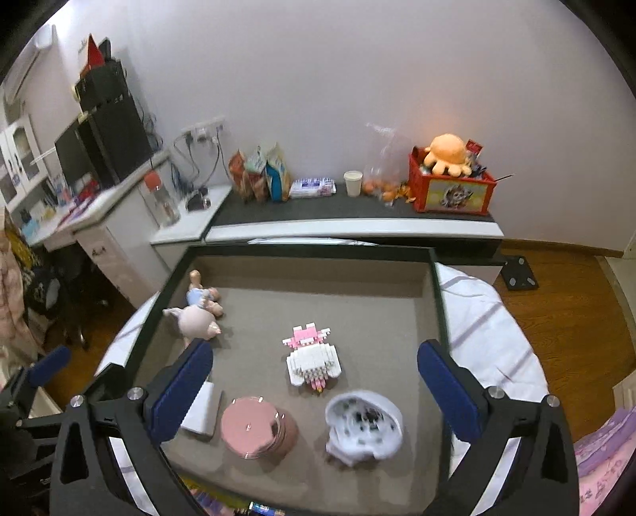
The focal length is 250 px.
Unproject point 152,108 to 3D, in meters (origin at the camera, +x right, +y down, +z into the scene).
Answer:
(-0.791, -0.805, 0.805)

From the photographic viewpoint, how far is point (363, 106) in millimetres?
790

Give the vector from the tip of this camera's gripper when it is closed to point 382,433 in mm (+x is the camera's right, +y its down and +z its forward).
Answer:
(45, 72, 6)

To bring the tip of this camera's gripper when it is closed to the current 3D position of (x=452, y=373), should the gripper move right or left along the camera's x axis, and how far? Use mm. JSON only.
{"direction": "right", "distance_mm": 51}

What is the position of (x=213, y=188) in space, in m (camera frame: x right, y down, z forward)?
(-0.513, -0.431, 1.135)

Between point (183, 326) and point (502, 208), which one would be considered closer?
point (183, 326)

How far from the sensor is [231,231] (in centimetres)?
92.8

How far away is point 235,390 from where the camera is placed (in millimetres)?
209

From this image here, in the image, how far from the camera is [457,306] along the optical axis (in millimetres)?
235

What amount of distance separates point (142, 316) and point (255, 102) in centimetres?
93.1

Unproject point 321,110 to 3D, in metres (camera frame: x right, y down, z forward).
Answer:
(0.031, -0.643, 0.825)

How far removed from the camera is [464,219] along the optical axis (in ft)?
2.654

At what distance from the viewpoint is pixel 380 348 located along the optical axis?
0.725 feet

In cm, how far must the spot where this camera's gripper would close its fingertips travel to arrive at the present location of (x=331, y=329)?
11.6

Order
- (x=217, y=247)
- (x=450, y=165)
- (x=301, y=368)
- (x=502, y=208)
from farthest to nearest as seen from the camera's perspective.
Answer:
(x=502, y=208)
(x=450, y=165)
(x=217, y=247)
(x=301, y=368)

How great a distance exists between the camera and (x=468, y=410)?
0.198 feet

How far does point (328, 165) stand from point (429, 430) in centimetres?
104.2

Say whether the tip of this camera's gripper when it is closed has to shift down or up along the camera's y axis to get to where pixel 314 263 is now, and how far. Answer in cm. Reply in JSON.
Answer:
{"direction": "up", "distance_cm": 4.6}

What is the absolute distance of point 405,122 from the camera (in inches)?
31.65

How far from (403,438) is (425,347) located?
12.3 centimetres

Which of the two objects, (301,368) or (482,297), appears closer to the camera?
(301,368)

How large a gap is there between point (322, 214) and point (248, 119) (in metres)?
0.535

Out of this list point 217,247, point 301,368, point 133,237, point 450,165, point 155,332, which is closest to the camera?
point 301,368

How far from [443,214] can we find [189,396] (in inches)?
38.71

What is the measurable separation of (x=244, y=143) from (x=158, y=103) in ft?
1.717

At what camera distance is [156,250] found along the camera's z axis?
0.969 meters

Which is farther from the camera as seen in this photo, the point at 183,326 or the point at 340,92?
the point at 340,92
